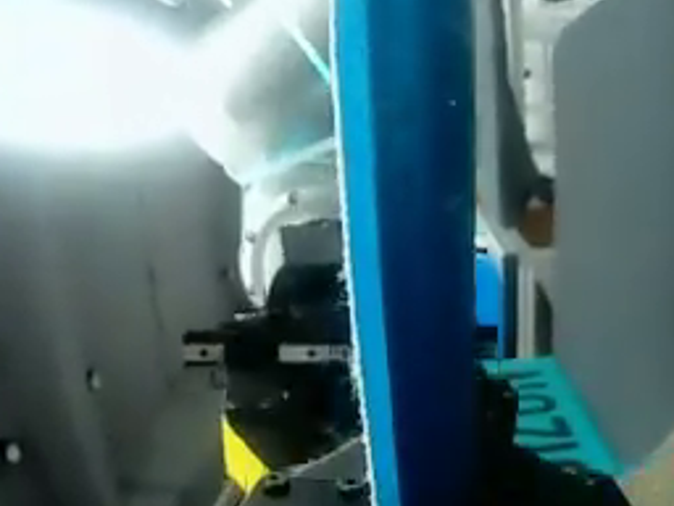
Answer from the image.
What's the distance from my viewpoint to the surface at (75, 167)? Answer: Around 338.8 centimeters.
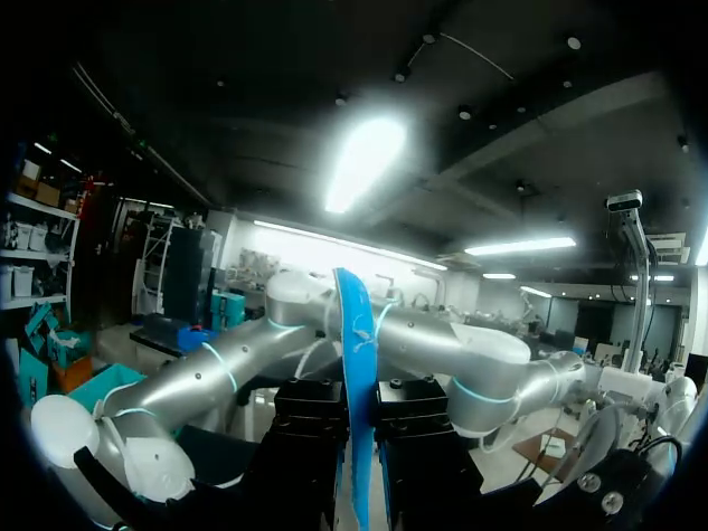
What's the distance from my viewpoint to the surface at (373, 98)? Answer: Around 203.8 centimeters.
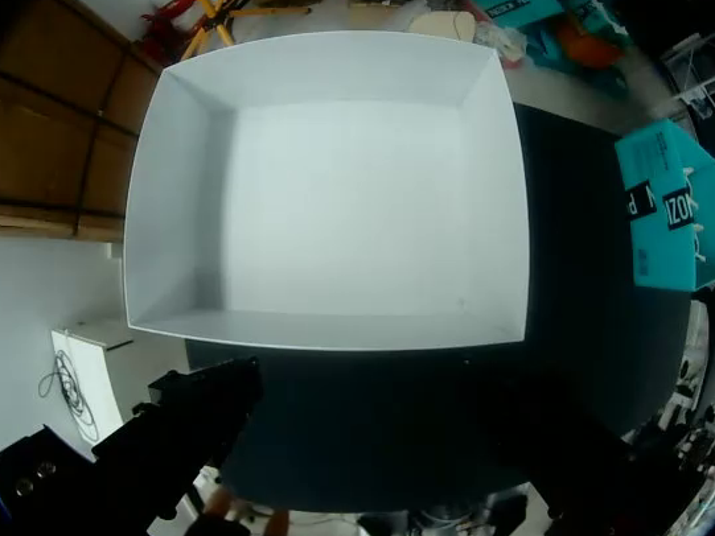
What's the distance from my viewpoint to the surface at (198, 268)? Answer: Around 34.5 centimeters.
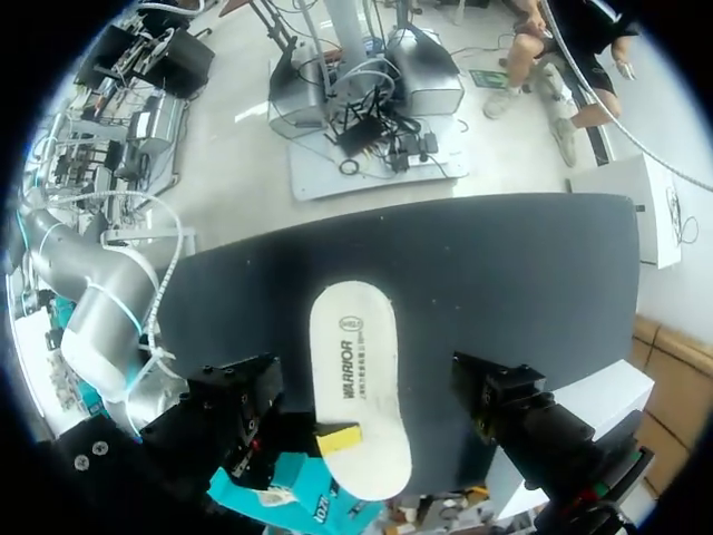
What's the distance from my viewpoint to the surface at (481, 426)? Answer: Around 6.5 centimeters.
